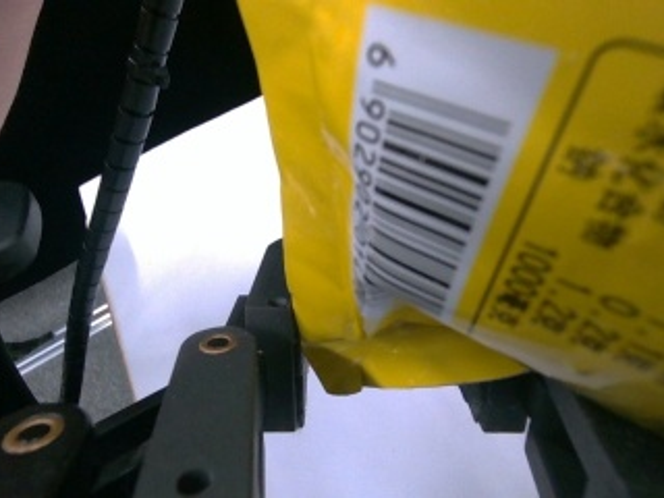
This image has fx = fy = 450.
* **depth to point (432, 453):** 18.2 centimeters
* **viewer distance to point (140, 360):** 25.1 centimeters
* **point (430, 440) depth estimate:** 18.5 centimeters
